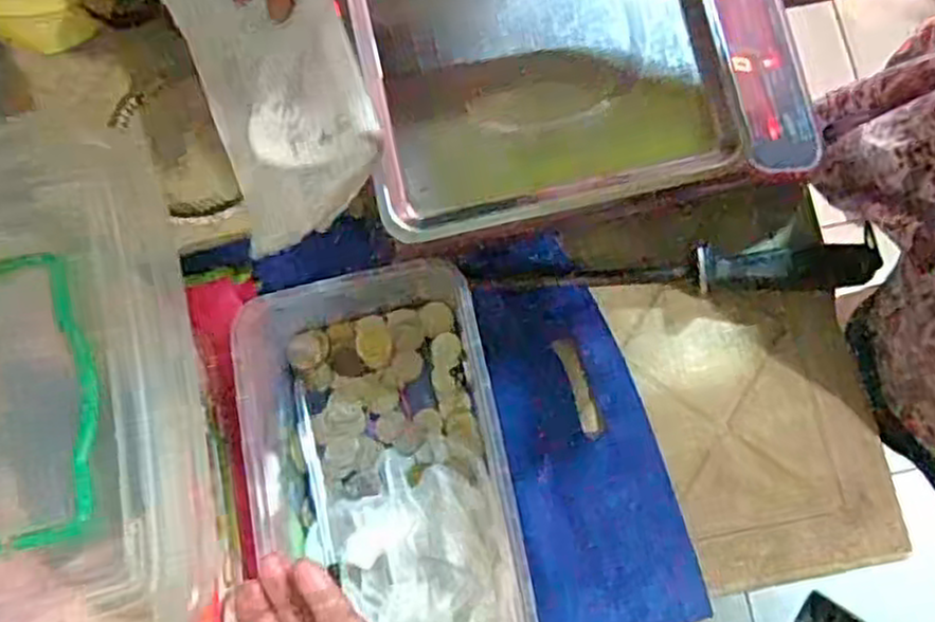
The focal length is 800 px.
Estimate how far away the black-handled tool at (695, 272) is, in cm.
57.8
